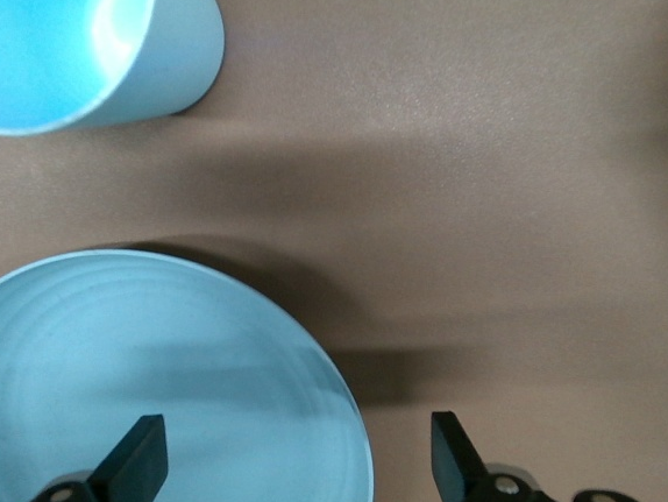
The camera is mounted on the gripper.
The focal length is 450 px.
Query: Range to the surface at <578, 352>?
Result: 0.194 meters
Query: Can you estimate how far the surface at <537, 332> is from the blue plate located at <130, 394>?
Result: 0.186 meters
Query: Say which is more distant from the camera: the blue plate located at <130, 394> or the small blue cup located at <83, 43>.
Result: the blue plate
